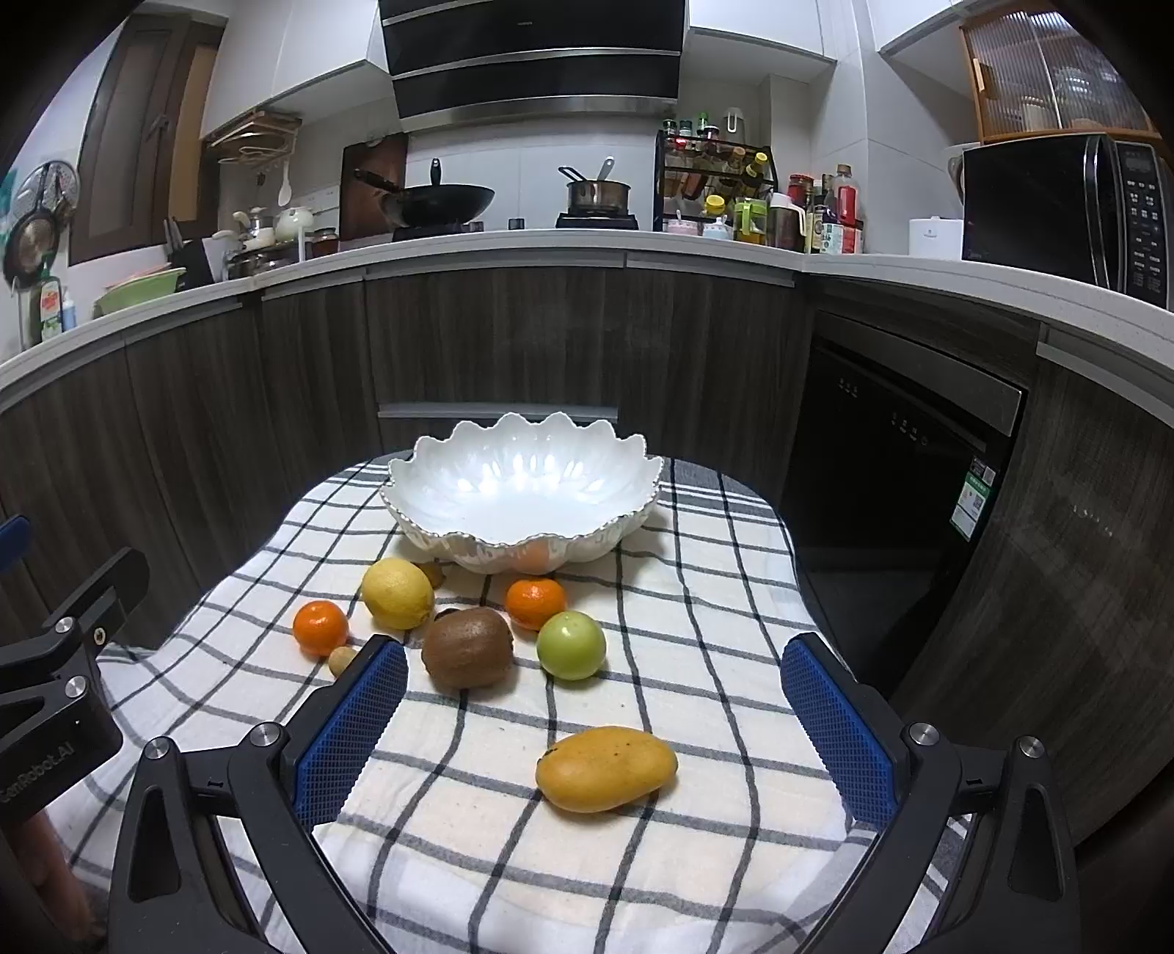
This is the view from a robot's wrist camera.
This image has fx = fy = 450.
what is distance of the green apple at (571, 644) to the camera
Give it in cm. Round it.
It's roughly 29 centimeters from the lens.
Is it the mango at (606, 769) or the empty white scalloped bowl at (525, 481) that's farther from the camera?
The empty white scalloped bowl is further.
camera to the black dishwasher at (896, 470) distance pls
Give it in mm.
Its depth is about 533 millimeters.
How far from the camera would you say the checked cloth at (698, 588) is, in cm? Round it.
39 centimeters.
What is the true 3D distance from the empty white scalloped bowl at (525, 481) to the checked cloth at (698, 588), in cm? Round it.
I get 26 centimeters.
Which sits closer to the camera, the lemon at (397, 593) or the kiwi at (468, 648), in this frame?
That's the kiwi.
